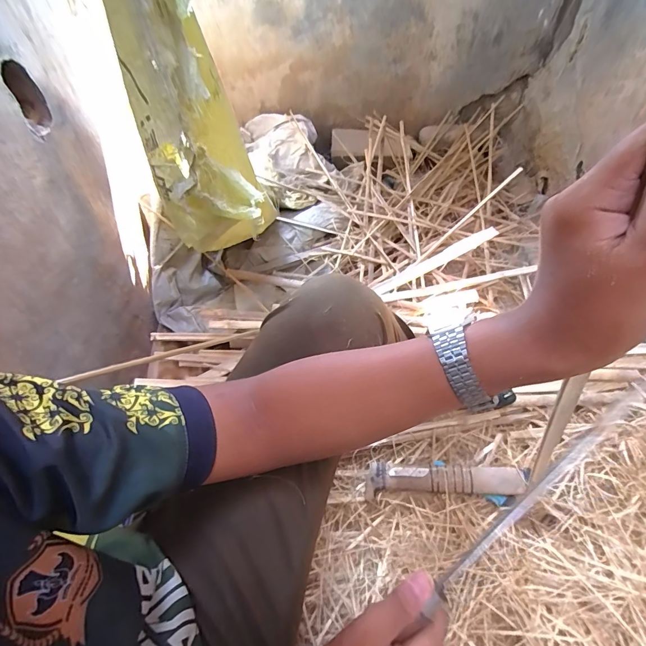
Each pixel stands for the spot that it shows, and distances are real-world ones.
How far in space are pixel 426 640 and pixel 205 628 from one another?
184mm

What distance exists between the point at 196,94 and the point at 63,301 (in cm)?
39.6

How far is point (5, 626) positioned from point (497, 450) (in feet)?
2.380

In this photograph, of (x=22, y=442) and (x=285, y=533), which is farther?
(x=285, y=533)

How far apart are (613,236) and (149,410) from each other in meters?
0.286

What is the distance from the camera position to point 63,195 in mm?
637

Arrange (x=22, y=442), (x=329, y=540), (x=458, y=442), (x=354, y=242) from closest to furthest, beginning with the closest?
(x=22, y=442) → (x=329, y=540) → (x=458, y=442) → (x=354, y=242)

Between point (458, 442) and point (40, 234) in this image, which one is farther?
point (458, 442)

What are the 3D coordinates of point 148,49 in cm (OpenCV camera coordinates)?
(-23.5, -36.9, 49.8)

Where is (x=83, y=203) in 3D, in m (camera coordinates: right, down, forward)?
(-0.450, -0.226, 0.694)

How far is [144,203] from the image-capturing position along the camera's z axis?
0.893 metres

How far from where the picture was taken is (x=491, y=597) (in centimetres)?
52.9

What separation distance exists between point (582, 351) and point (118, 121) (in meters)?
0.914

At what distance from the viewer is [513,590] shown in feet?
1.733

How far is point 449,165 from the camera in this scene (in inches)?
45.22

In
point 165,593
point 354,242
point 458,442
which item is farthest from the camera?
point 354,242

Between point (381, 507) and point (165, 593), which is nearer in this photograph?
point (165, 593)

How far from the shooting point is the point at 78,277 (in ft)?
2.153

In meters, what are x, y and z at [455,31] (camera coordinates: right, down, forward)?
(0.395, -0.872, 1.103)

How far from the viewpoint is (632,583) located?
50.2 cm

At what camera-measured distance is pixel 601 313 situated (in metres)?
0.178

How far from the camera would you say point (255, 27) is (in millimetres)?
1099

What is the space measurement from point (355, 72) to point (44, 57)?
911 millimetres
